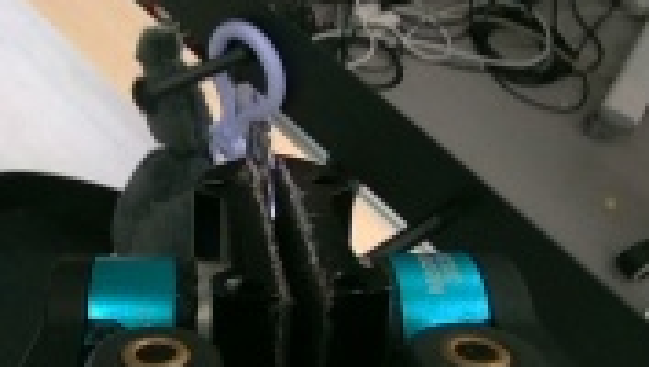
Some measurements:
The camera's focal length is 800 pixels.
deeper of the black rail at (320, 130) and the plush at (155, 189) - The plush
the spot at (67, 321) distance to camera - 79mm
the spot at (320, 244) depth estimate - 87mm
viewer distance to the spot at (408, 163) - 194mm
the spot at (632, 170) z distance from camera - 1546mm
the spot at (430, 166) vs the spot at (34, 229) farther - The spot at (34, 229)
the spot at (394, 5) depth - 1681mm
